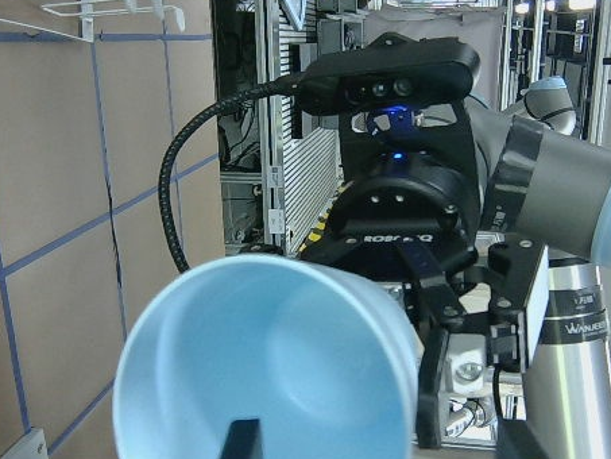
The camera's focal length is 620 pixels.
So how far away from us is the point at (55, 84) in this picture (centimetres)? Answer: 75.5
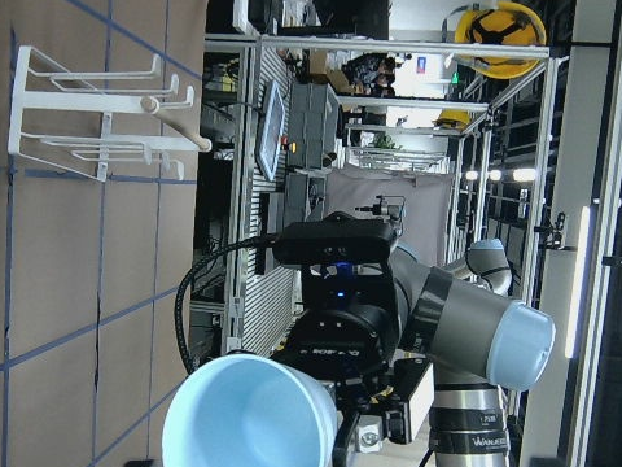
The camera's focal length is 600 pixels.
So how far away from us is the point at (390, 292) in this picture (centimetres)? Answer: 43.6
